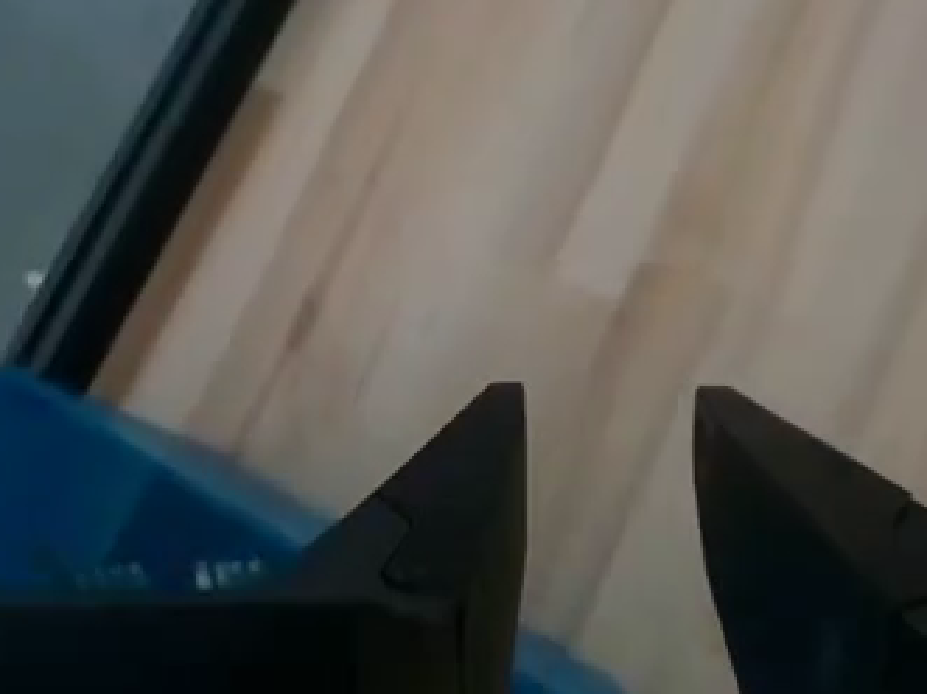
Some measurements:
1. If the end effector should aim straight at the blue tray at pixel [40, 538], what in-plane move is needed? Measure in inches. Roughly is fine. Number only. Use signs: + is right and down.
(-6, 4)
2. Along the direction of approach, how far does the blue tray at pixel [40, 538] lie ahead of the tips? Measure in inches. Roughly is fine. Number only.
4
